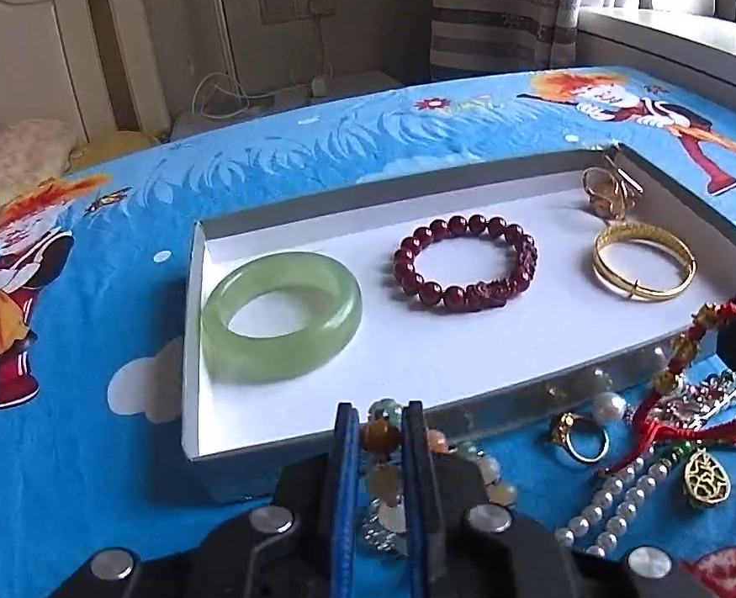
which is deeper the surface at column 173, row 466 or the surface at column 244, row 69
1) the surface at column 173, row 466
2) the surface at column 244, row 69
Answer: 2)
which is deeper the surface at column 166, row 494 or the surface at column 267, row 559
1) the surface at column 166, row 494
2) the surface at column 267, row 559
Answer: 1)
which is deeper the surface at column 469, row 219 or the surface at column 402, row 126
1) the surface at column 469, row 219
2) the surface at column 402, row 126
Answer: 2)
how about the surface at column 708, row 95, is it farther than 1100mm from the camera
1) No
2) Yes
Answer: 1)
